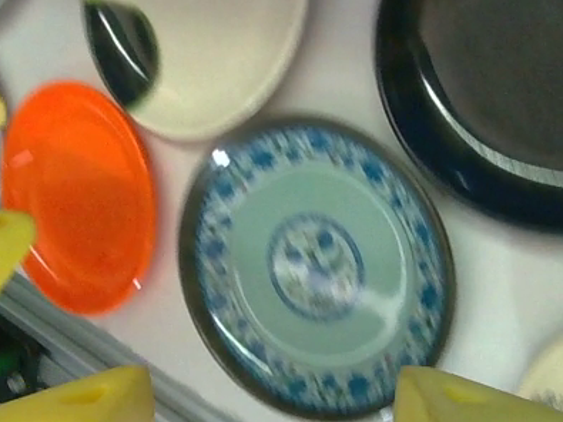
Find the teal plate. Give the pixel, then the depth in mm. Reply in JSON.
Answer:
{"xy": [315, 265], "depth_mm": 279}

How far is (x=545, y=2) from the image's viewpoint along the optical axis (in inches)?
8.07

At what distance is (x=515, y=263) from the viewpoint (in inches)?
9.10

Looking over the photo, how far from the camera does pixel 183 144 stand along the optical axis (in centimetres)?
31.8

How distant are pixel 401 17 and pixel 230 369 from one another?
0.648 ft

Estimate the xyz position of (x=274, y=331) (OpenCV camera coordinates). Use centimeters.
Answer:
(-0.4, 6.3, 29.8)

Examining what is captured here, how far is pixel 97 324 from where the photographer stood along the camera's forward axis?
1.261 feet

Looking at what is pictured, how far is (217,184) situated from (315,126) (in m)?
0.068

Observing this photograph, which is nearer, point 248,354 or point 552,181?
point 552,181

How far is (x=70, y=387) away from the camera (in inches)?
3.23

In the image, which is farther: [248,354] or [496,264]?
[248,354]

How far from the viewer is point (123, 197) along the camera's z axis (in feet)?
1.129

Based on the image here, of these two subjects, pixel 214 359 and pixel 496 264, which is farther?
pixel 214 359

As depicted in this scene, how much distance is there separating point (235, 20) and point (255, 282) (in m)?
0.137

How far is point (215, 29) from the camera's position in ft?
0.958

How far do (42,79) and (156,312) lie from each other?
0.178 m

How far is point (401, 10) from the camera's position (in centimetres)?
22.4

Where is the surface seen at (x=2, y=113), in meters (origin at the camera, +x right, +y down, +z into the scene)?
(-0.130, -0.045, 0.255)
